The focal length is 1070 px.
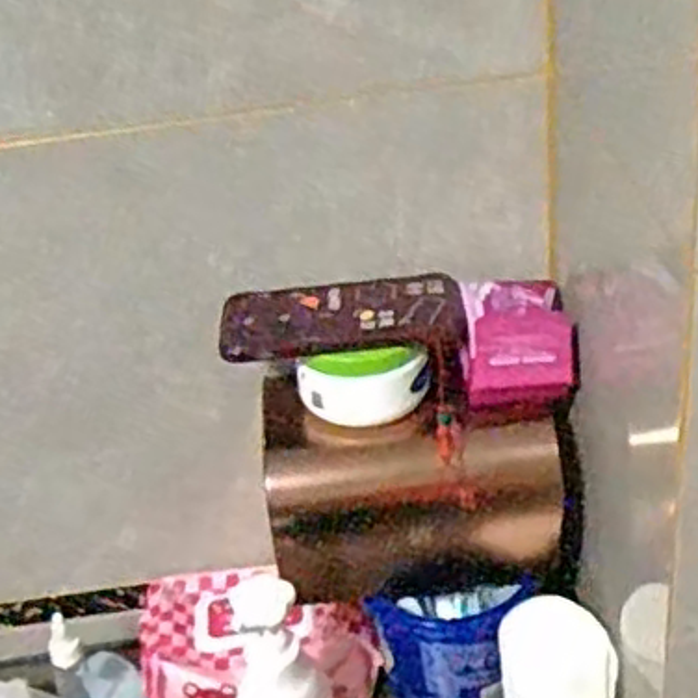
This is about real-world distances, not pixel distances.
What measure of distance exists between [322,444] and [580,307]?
207 mm

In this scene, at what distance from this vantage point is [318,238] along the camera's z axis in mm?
749

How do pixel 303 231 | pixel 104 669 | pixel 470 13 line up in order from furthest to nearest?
pixel 104 669
pixel 303 231
pixel 470 13

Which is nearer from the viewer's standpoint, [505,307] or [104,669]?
[505,307]

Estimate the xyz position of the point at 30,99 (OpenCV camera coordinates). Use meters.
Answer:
(-0.209, -0.164, 0.692)

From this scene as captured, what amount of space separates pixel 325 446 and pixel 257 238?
155 mm

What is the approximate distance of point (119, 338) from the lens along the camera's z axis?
78.9 cm

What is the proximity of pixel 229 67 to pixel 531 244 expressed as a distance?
0.803 feet

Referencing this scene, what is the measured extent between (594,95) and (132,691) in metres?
0.596

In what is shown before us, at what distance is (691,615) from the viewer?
1.906 feet

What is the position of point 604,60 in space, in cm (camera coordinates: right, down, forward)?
(16.4, -18.5, 67.6)

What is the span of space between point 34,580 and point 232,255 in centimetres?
35.9

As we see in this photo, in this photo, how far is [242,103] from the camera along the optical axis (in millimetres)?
687

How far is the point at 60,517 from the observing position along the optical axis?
887mm

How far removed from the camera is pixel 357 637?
2.737 feet

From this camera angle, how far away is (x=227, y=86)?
68.1 centimetres

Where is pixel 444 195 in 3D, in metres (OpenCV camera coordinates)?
(0.067, -0.107, 0.742)

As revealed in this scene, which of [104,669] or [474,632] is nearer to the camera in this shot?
[474,632]

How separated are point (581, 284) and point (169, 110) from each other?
0.307m

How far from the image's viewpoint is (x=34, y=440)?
84.3 centimetres

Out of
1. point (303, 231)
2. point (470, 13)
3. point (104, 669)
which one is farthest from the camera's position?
point (104, 669)

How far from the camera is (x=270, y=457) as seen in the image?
2.470 feet

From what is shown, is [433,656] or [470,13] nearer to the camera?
[470,13]
